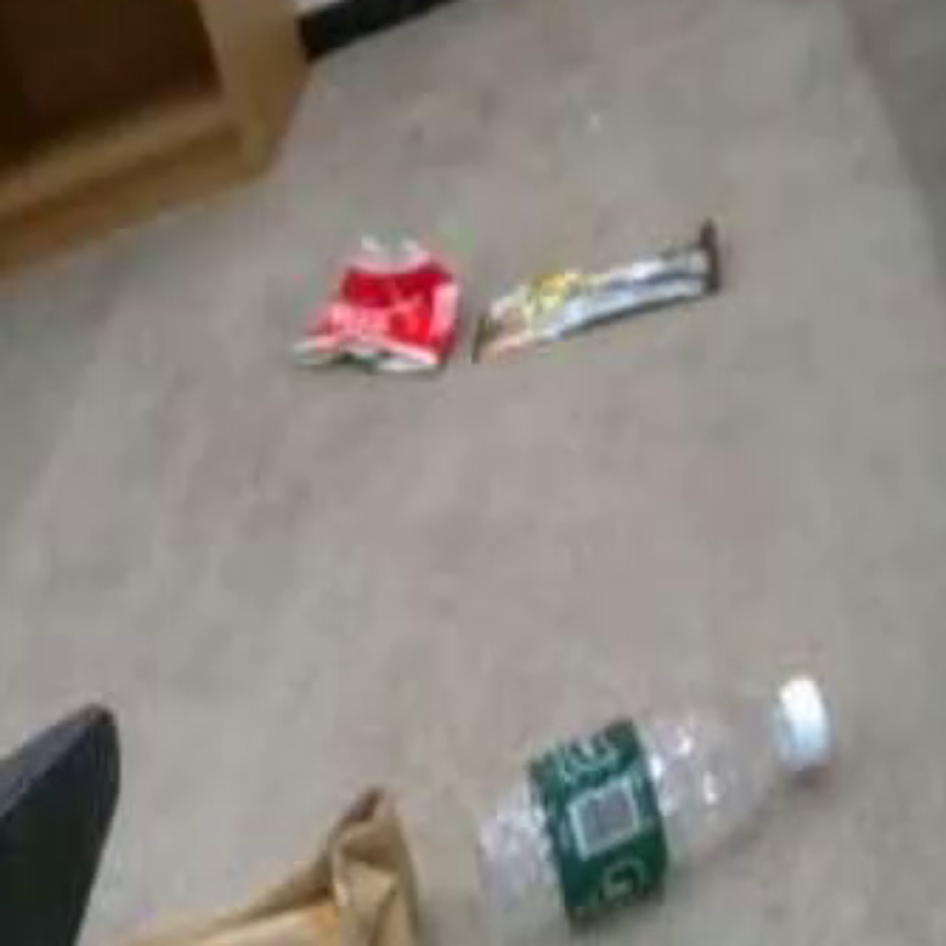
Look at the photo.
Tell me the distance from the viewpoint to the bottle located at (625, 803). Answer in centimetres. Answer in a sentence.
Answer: Measured from the camera, the bottle located at (625, 803) is 65.9 cm away.
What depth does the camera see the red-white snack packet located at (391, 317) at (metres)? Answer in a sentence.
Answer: The depth of the red-white snack packet located at (391, 317) is 1.220 m.
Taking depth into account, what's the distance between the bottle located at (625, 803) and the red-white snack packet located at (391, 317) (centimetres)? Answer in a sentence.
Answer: distance from the bottle located at (625, 803) to the red-white snack packet located at (391, 317) is roughly 63.6 cm
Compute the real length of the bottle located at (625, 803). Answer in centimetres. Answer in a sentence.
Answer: The maximum extent of the bottle located at (625, 803) is roughly 17.8 cm.
